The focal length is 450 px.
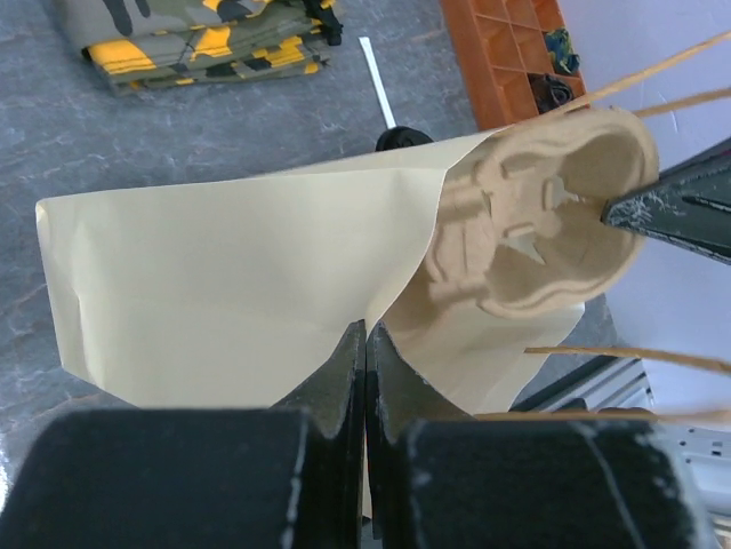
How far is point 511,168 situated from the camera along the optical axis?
21.5 cm

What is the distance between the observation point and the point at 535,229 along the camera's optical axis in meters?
0.258

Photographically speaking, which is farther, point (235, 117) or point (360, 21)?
point (360, 21)

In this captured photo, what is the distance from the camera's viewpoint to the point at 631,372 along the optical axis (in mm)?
781

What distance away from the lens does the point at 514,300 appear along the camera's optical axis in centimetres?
24.1

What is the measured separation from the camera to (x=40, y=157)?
1.190 feet

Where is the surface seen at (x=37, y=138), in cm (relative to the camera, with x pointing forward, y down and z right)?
(36.4, -11.3, -27.6)

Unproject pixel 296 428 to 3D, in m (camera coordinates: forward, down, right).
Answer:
(0.037, 0.013, -0.006)

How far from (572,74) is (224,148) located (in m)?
0.624

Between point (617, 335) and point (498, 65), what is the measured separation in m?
0.506

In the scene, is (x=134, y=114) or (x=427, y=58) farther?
(x=427, y=58)

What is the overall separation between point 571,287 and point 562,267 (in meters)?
0.013

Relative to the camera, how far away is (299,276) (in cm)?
16.0

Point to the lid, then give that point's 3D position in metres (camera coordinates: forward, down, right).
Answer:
[402, 137], at (0.439, -0.135, 0.030)

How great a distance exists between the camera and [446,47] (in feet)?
2.225

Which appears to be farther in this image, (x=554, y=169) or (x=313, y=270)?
(x=554, y=169)

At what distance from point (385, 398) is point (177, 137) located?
0.421 meters

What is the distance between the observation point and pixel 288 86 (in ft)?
1.667
